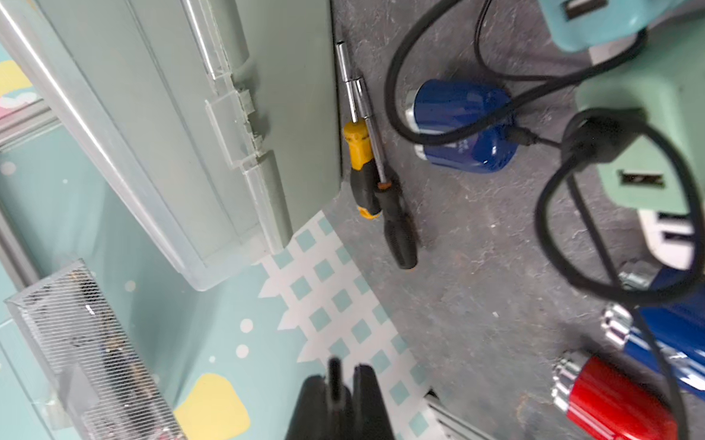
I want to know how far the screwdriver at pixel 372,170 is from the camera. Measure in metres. 0.396 m
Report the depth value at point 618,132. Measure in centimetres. 10.5 cm
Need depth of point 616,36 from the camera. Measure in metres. 0.101 m
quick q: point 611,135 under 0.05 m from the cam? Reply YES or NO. NO
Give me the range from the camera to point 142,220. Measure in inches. 13.6 in
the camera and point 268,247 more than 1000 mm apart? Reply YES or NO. NO
